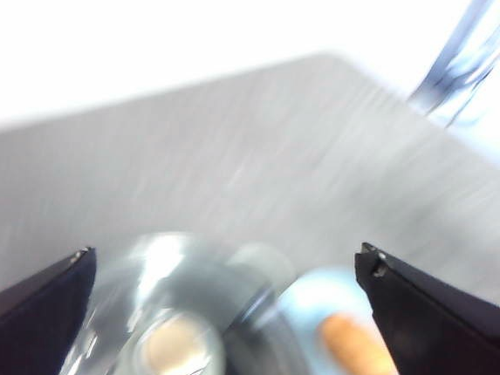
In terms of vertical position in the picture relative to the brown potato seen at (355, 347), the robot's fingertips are further up.
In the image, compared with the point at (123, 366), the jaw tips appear higher.
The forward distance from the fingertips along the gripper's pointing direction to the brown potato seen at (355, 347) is 22.3 centimetres.
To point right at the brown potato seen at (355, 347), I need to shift 13.8 centimetres to the right and 25.0 centimetres down.
